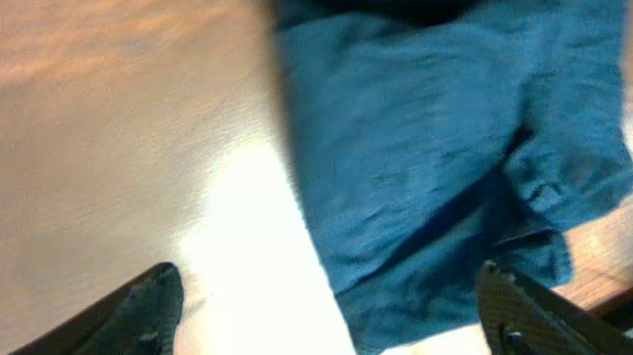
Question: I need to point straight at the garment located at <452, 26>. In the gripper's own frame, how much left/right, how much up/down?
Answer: Move 2.7 in to the right and 1.3 in up.

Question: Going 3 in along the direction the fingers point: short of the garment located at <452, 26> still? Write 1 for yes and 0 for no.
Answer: 1

